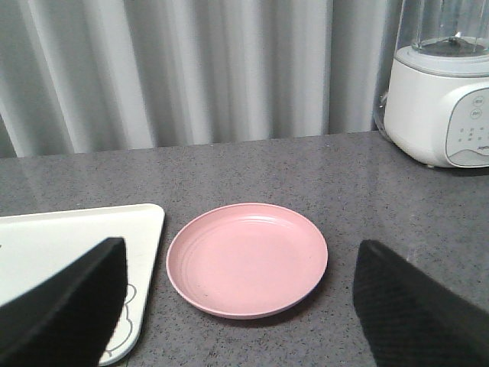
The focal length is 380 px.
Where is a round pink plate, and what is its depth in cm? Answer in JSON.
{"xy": [247, 260], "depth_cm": 48.2}
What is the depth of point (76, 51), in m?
0.735
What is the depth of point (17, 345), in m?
0.063
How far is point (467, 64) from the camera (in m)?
0.565
